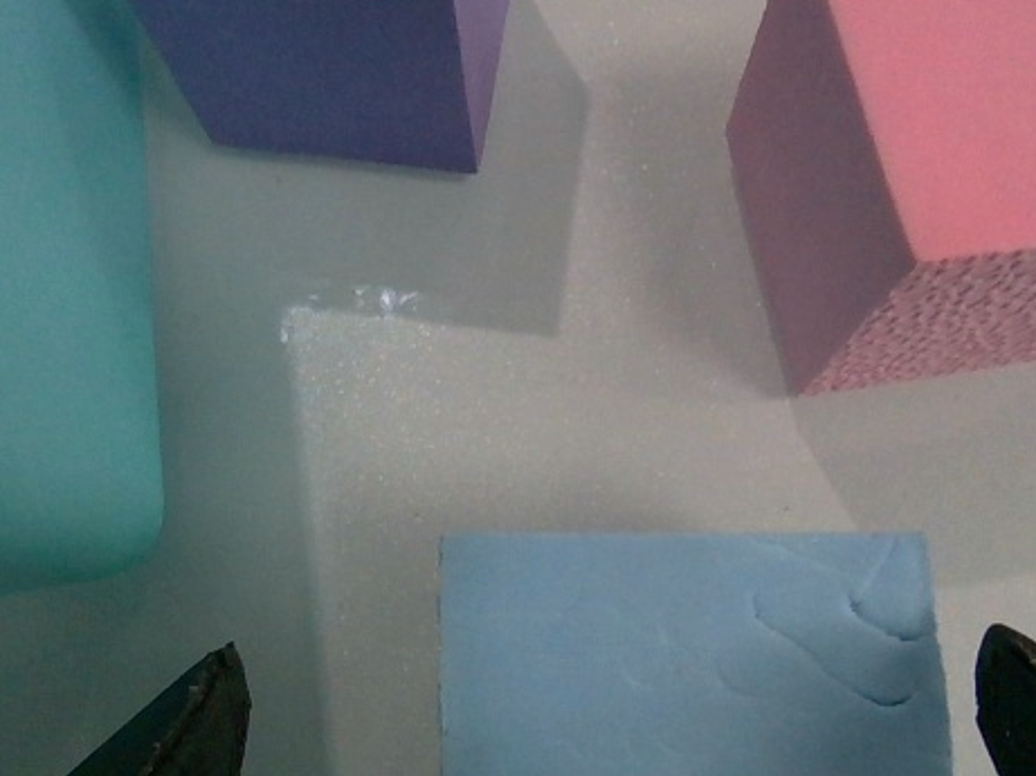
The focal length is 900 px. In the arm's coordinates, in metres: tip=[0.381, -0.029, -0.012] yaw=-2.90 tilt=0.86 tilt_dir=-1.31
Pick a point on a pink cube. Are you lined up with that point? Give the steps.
Pink cube: pixel (978, 129)
Going straight down, the gripper lands at: (580, 642)
Gap right in the picture ~ 0.057 m
Gap up in the picture ~ 0.071 m
Picture right, in the arm's axes = (cos(yaw), sin(yaw)) = (cos(-2.90), sin(-2.90)) = (-0.971, -0.239)
Picture up, in the arm's axes = (-sin(yaw), cos(yaw)) = (0.239, -0.971)
Move = gap right * picture right + gap up * picture up = 0.057 * (-0.971, -0.239) + 0.071 * (0.239, -0.971) = (-0.038, -0.083) m
Target = tip + move = (0.381, -0.029) + (-0.038, -0.083) = (0.343, -0.112) m
Distance to move = sqrt((-0.038)**2 + (-0.083)**2) = 0.091 m
Lined up (within 0.02 m)? 0.091 >= 0.02, so no
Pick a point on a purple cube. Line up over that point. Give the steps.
Purple cube: pixel (322, 23)
Going straight down, the gripper lands at: (580, 642)
Gap right in the picture ~ -0.041 m
Gap up in the picture ~ 0.104 m
Picture right, in the arm's axes = (cos(yaw), sin(yaw)) = (cos(-2.90), sin(-2.90)) = (-0.971, -0.239)
Picture up, in the arm's axes = (-sin(yaw), cos(yaw)) = (0.239, -0.971)
Move = gap right * picture right + gap up * picture up = -0.041 * (-0.971, -0.239) + 0.104 * (0.239, -0.971) = (0.065, -0.091) m
Target = tip + move = (0.381, -0.029) + (0.065, -0.091) = (0.446, -0.120) m
Distance to move = sqrt(0.065**2 + (-0.091)**2) = 0.112 m
Lined up to begin with (within 0.02 m)? 0.112 >= 0.02, so no
